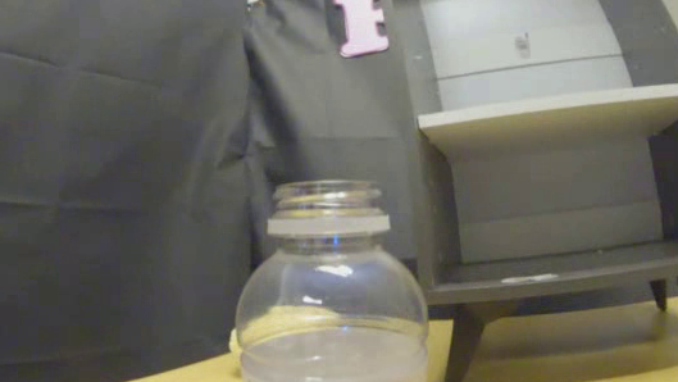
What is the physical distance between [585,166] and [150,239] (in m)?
0.967

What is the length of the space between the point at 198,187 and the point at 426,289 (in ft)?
2.714

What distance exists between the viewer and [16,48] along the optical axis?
2.328ft

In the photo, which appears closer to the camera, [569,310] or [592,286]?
[592,286]

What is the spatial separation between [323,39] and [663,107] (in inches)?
45.58

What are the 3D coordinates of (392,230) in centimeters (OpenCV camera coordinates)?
(14.1, 11.5, 105.9)

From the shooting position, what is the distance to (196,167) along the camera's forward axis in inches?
43.09

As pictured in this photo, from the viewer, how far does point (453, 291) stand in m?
0.413

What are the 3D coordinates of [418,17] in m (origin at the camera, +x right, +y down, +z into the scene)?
(0.143, -0.350, 0.660)

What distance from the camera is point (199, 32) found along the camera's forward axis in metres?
1.211

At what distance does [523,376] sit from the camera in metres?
0.434

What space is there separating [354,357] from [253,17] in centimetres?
160.0

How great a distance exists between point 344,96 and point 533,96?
0.667m

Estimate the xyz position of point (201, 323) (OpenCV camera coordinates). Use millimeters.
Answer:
(-357, 394, 979)

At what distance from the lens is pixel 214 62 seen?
1.237 meters

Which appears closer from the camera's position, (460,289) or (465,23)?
(460,289)

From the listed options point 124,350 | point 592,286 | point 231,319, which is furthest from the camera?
point 231,319

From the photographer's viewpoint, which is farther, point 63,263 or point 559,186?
point 63,263

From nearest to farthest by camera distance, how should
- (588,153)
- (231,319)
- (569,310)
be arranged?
(588,153), (569,310), (231,319)

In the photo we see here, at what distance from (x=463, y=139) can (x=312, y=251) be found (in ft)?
1.456

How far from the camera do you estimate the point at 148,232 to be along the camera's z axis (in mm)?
941

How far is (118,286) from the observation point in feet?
2.781

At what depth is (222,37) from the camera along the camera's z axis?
128.8 cm
